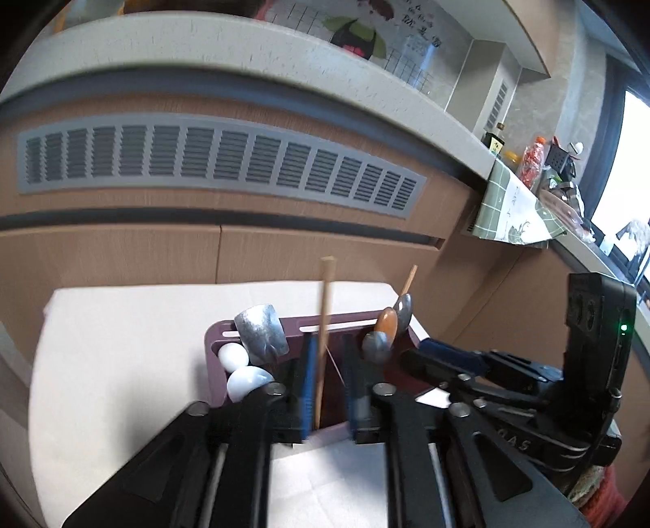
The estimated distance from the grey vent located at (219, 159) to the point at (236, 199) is 5.5 centimeters.
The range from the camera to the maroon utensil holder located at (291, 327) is 19.1 centimeters.
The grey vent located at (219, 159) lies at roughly 23.0 centimeters from the camera.
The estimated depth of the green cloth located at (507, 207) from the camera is 45.6 centimeters.
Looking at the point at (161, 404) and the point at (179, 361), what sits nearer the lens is the point at (161, 404).
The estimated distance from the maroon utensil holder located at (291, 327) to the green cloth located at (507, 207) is 56.0 centimeters.
